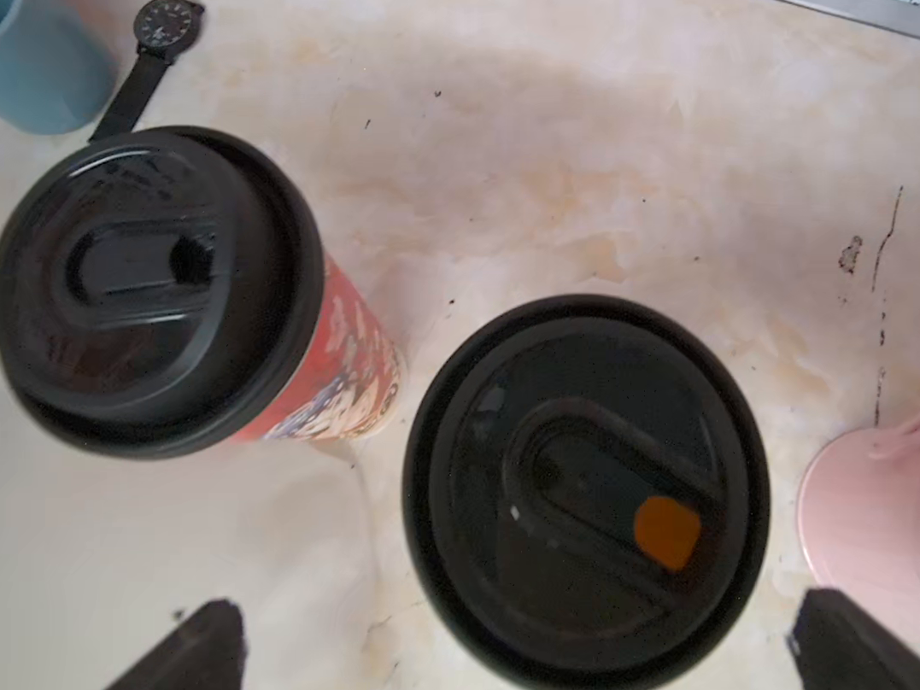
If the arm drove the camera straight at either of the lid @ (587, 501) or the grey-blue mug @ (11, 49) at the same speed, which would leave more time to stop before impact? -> the grey-blue mug
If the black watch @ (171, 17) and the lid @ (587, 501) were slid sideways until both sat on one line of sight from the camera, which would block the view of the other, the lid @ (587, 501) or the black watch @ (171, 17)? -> the lid
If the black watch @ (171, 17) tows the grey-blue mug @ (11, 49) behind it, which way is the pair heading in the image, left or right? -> right
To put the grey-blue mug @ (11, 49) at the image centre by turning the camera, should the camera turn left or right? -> left
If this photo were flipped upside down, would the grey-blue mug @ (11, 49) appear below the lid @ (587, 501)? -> yes
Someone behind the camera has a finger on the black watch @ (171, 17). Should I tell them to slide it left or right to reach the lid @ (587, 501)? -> right
